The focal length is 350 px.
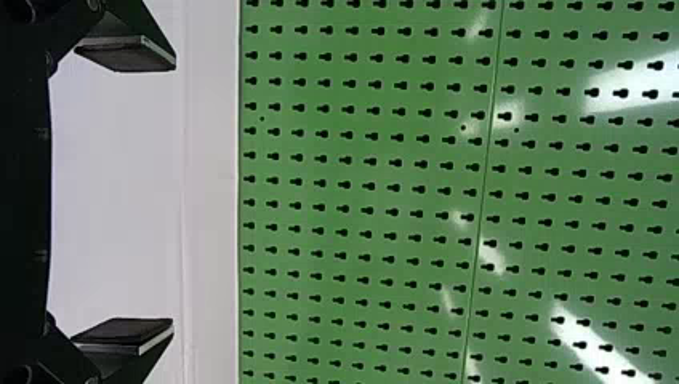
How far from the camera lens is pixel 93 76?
345 mm

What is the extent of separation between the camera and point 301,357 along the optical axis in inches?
29.94

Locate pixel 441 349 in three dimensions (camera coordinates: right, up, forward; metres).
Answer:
(0.210, -0.325, 0.723)

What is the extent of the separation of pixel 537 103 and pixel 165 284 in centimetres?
70.5

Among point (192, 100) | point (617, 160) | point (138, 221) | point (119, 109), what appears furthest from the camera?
point (617, 160)

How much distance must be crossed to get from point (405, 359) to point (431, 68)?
23.59 inches

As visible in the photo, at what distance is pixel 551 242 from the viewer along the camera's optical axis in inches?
26.46

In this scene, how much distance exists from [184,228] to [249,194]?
0.206 meters

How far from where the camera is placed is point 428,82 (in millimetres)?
661

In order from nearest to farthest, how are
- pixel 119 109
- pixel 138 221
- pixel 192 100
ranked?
pixel 119 109 → pixel 138 221 → pixel 192 100

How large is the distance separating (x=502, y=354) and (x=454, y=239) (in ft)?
0.867

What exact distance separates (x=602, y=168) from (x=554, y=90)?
174 mm

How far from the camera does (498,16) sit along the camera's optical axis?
0.633 metres

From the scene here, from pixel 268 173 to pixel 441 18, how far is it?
450 millimetres

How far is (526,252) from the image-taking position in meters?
0.680

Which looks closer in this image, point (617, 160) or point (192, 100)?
point (192, 100)

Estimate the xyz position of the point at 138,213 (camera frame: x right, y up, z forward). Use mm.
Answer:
(-250, -23, 423)

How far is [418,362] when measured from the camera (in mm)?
731

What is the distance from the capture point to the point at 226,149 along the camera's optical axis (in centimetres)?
66.2

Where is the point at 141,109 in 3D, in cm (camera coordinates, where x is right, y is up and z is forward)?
(-24.3, 10.5, 41.8)

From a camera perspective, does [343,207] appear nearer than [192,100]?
No

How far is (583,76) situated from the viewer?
2.062ft

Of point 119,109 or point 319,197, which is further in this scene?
point 319,197
